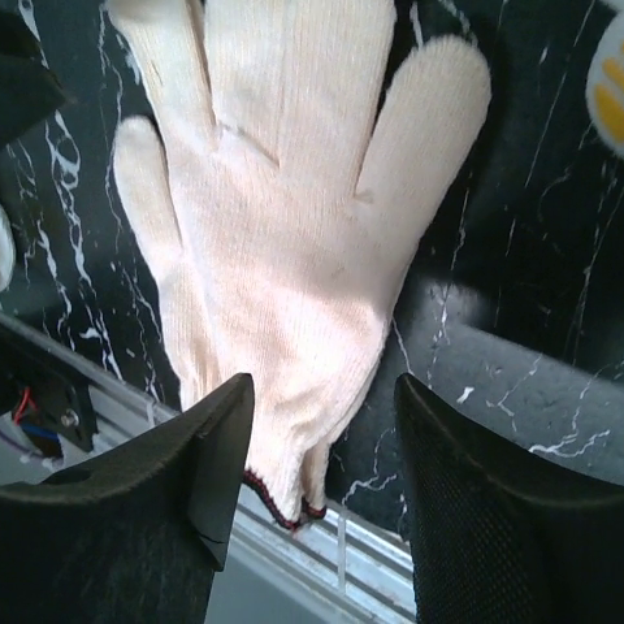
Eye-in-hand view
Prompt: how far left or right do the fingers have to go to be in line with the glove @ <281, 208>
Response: 1.5 cm left

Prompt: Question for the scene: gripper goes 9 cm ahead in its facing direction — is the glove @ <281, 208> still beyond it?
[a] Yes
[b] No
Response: [b]

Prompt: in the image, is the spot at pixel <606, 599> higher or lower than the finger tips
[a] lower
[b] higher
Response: [a]

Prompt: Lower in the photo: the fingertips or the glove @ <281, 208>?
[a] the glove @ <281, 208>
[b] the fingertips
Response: [b]

